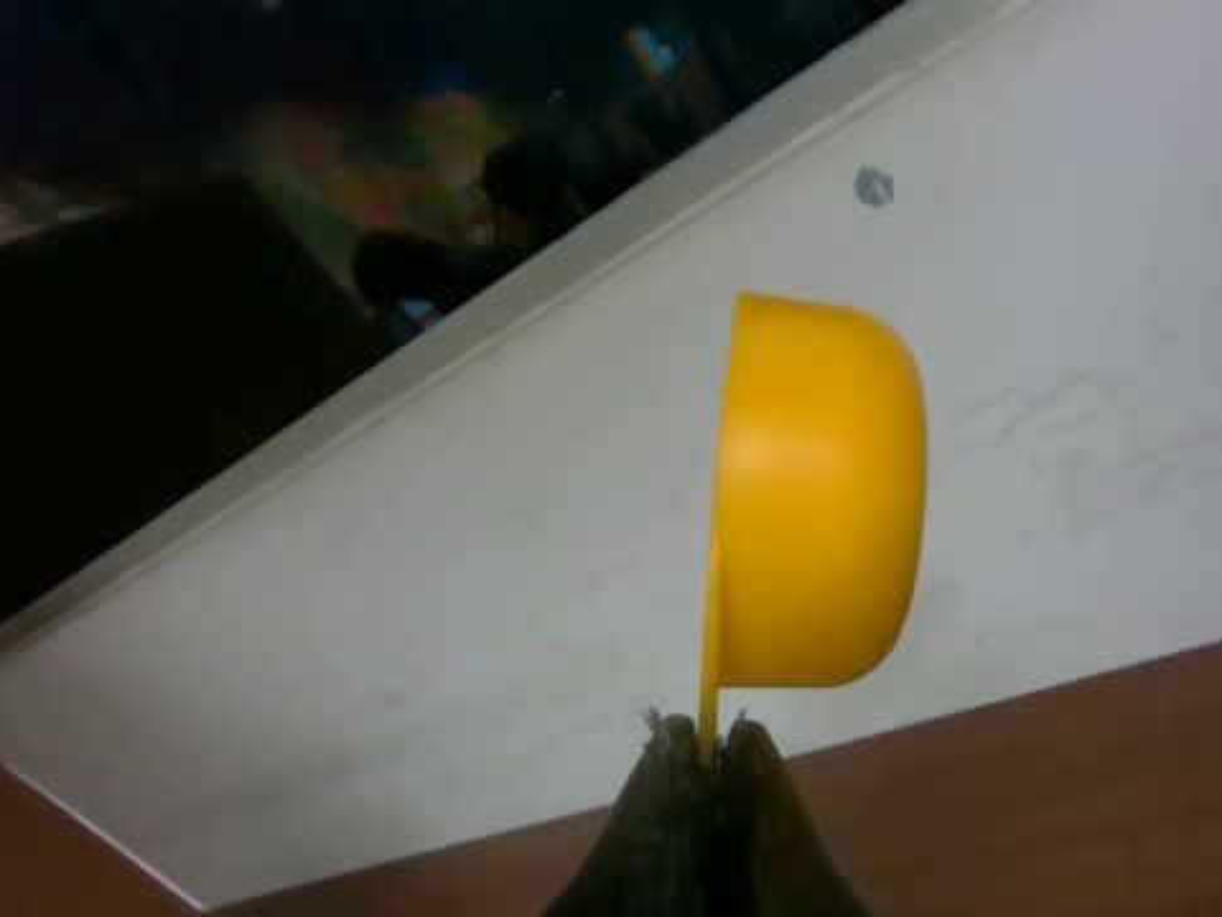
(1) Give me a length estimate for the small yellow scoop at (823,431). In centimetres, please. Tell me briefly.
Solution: Best guess, 5.0 centimetres.
